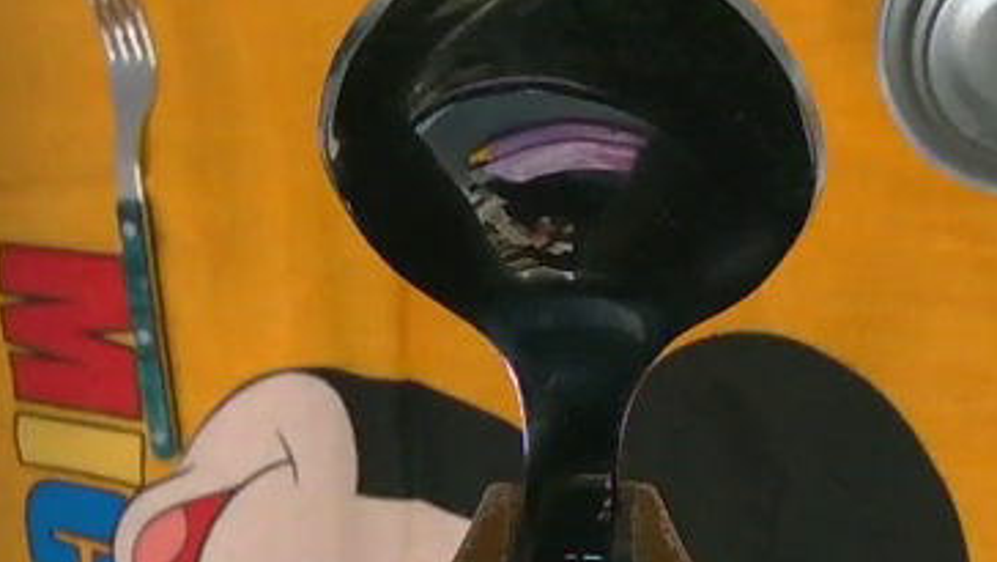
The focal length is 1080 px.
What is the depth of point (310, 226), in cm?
42.4
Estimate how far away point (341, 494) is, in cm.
44.9
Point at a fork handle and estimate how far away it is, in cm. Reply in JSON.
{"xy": [130, 215], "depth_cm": 45.4}
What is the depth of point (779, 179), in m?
0.141
